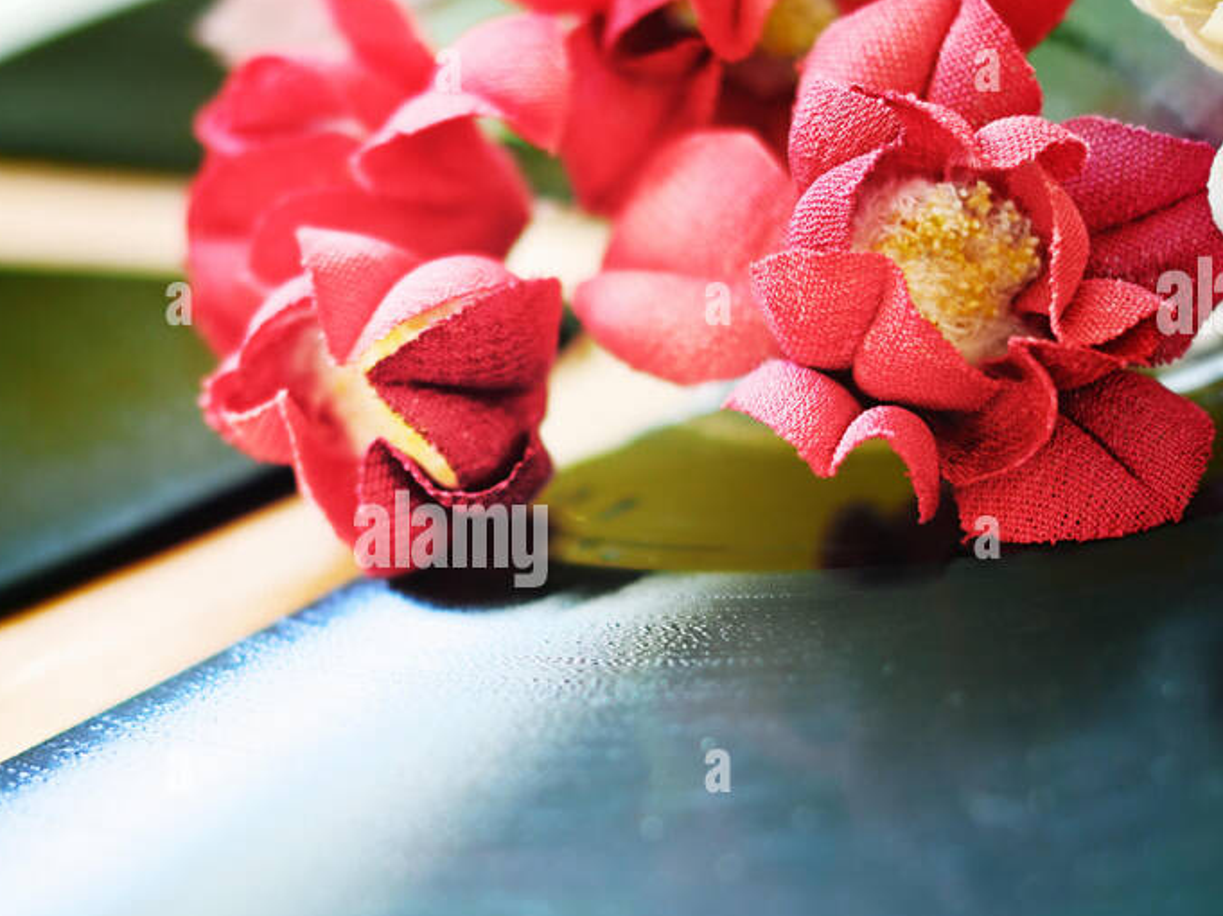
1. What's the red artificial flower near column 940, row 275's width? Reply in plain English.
It measures about 5.4 cm.
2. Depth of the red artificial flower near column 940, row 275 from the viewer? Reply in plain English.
Close to 28.5 cm.
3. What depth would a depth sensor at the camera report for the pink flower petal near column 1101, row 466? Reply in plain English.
It's roughly 28.9 cm from the lens.
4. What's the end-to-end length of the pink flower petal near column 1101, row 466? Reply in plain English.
I make the pink flower petal near column 1101, row 466 about 2.4 cm.
